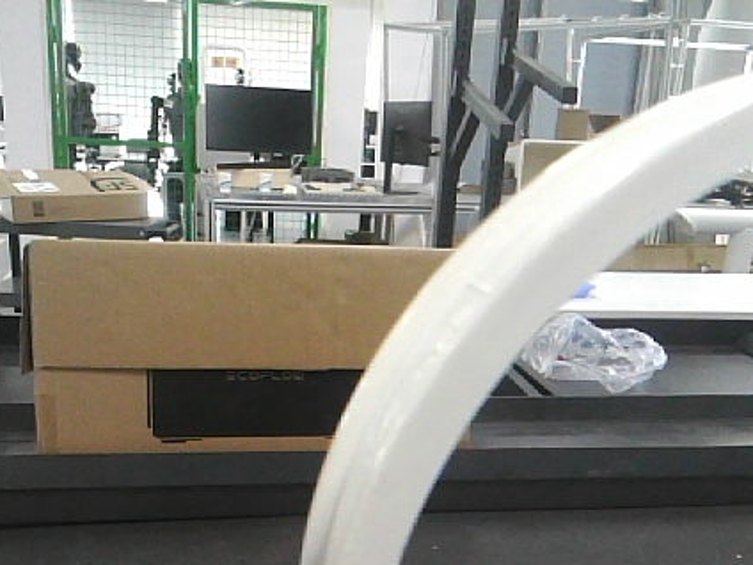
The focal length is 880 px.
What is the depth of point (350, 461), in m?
0.093
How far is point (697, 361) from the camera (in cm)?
186.5
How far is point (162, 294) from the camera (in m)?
0.877
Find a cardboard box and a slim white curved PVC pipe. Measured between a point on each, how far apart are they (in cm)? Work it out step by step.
Cardboard box: at (174, 347), depth ≈ 89.1 cm
Slim white curved PVC pipe: at (521, 265), depth ≈ 8.7 cm
Offset across the image ≈ 17.6 cm
Depth offset = 89.1 − 8.7 = 80.4 cm
Straight-line distance = √(offset across the image² + depth offset²) = √(17.6² + 80.4²) = 82.3 cm
